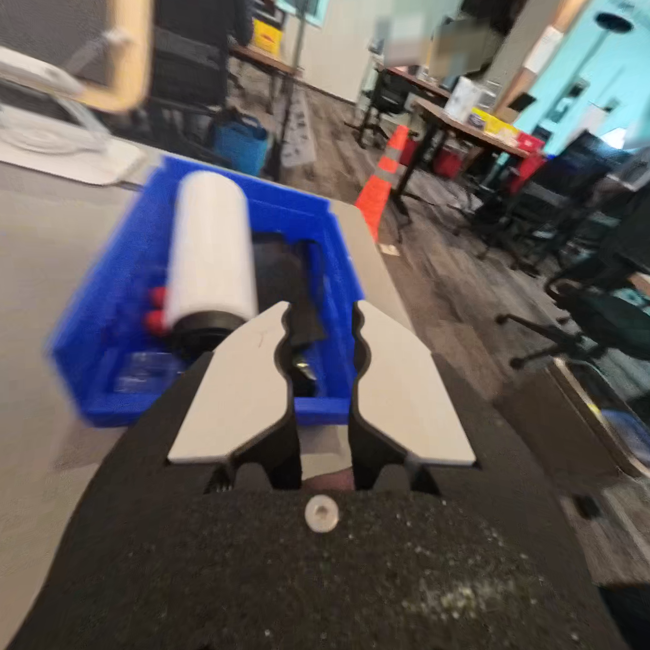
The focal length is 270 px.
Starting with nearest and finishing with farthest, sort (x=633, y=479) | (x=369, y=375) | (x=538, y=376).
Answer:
(x=369, y=375) → (x=633, y=479) → (x=538, y=376)

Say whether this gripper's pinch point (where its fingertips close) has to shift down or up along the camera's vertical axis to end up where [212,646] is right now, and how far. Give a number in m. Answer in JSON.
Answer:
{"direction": "down", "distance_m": 0.053}

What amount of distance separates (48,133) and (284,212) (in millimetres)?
404

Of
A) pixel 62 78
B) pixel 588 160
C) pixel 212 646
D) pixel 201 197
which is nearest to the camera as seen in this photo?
pixel 212 646

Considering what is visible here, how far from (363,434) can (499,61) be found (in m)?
7.463

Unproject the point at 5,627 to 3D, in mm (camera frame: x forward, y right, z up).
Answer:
(145, -170, -161)

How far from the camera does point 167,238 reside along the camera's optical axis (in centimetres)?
31.0

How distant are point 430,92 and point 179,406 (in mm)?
4772

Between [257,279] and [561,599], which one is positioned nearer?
[561,599]

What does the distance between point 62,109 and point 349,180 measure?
253.5cm

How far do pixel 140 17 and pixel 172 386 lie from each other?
0.458m

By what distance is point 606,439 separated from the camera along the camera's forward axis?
886 mm

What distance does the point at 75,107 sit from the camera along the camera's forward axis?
1.192 feet

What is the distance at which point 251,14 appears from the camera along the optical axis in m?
1.415

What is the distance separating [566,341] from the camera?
1.577 metres

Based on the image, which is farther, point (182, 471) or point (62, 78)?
point (62, 78)

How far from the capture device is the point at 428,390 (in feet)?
0.260

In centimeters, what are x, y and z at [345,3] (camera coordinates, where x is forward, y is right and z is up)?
(426.3, 32.5, 501.9)

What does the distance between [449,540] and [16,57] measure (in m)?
0.516

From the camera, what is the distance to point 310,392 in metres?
0.262

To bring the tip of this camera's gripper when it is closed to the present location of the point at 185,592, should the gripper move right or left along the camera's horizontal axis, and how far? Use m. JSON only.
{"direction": "left", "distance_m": 0.020}

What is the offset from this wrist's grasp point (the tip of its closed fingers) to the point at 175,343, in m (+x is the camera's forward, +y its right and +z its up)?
(0.067, -0.115, -0.024)

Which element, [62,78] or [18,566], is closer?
[18,566]

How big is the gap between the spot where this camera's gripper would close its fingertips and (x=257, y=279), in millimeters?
193

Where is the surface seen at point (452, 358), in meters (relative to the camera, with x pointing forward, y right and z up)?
(1.479, 0.690, -0.183)

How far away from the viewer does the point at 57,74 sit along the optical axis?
0.962 ft

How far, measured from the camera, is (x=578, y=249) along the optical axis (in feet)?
12.837
